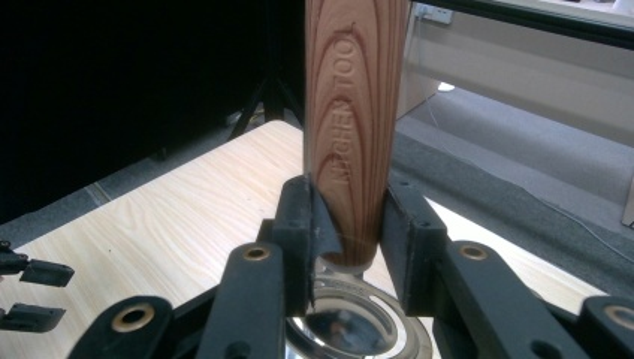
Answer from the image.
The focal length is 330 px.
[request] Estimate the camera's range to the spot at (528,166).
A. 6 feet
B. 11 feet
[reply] A.
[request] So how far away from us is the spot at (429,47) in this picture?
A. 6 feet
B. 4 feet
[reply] A.
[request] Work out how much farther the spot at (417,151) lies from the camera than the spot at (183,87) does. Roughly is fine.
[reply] 2 feet.
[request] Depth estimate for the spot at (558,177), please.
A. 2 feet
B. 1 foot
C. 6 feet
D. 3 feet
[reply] C.
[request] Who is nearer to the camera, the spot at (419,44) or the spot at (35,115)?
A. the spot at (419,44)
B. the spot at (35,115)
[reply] B.
